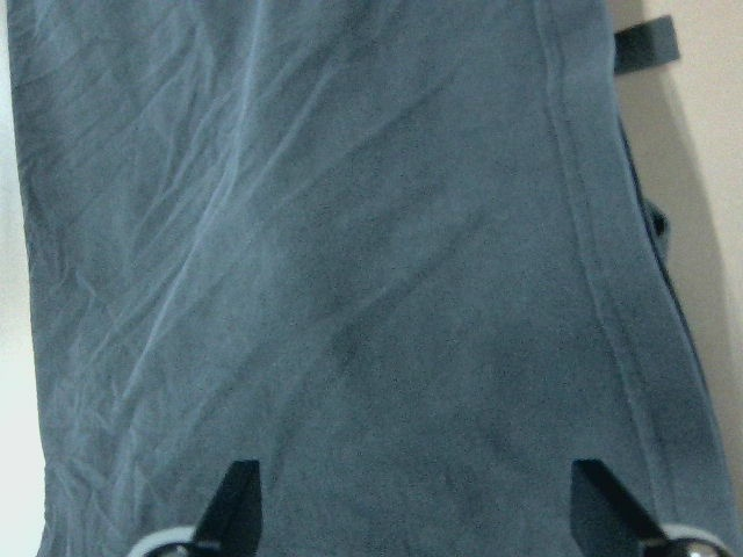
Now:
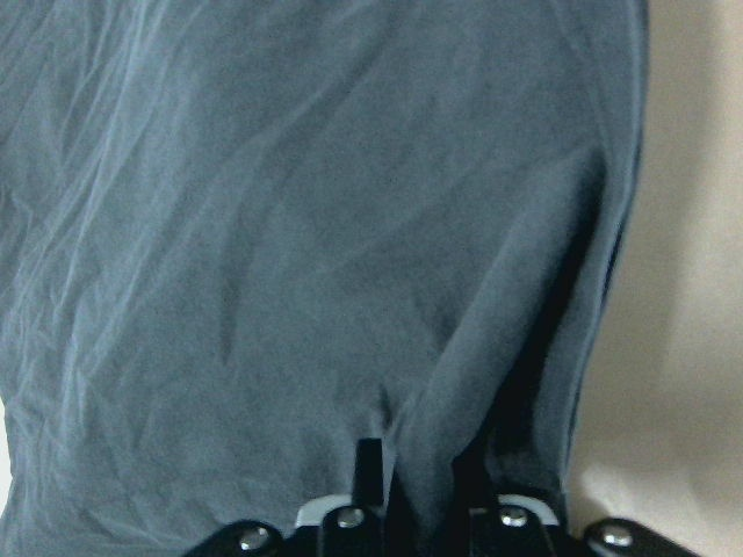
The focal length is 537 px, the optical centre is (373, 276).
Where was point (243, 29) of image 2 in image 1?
[323, 226]
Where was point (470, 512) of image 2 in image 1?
on the gripper
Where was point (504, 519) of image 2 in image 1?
on the gripper
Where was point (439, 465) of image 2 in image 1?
out of view
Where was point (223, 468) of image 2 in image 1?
out of view
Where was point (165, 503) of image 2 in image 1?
out of view
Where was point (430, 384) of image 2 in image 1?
out of view
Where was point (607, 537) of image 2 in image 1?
on the gripper
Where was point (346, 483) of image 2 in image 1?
out of view
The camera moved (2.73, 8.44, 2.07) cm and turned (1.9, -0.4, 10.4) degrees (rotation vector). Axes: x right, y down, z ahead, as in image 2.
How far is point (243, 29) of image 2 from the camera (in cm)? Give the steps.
In image 1: (323, 226)
Lens distortion: small
With the camera's turn undone = (323, 226) rotated by (-1.9, 0.4, -10.4) degrees = (320, 253)
Disparity in y = 253 - 29 = 224 px
Pixels from centre = 253 - 276 = -23 px
Depth = (focal length · move down - pixels from centre · move ahead) / disparity = (537 · 8.44 - (-23) · 2.07) / 224 = (4532.28 - (-47.61)) / 224 = 4579.89 / 224 = 20.4 cm
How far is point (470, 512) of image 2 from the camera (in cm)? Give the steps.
In image 1: it moves with the camera, so can't triangulate
Estimated depth ≈ 11.9 cm
